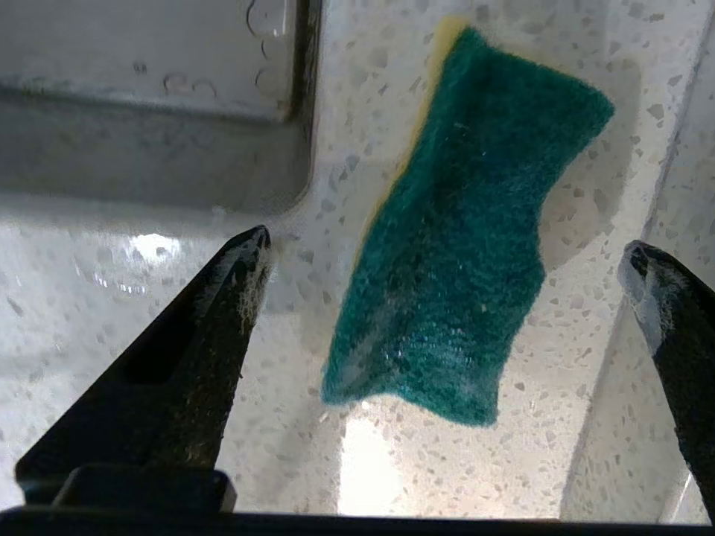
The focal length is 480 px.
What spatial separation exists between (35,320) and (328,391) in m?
0.081

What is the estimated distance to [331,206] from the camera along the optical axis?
13.1 cm

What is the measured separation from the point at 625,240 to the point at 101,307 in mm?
152

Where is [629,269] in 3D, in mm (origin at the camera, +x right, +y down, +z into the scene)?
(66, 0, 111)

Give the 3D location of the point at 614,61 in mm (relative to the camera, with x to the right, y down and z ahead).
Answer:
(68, -55, 121)

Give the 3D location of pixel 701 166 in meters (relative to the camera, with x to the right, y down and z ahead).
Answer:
(0.092, -0.027, 0.119)

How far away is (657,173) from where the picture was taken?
0.431 feet

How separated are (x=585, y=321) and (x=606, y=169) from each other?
4.9 cm

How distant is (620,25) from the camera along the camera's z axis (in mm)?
118

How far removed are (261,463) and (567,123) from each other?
13.8 centimetres

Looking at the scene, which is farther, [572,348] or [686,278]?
[572,348]

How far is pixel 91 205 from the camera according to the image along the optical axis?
0.456 feet

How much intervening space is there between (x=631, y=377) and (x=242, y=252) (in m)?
0.120

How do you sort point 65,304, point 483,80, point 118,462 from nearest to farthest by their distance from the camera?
point 118,462
point 483,80
point 65,304

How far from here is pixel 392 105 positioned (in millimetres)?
123

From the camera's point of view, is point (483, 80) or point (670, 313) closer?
point (670, 313)

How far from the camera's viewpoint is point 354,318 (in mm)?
128

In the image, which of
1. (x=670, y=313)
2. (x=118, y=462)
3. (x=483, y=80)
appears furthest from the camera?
(x=483, y=80)

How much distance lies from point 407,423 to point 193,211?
9.4 centimetres

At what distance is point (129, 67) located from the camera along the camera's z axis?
0.254 metres

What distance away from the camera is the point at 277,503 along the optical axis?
0.545 ft

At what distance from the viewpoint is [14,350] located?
0.140 m

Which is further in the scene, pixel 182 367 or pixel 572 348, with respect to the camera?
pixel 572 348
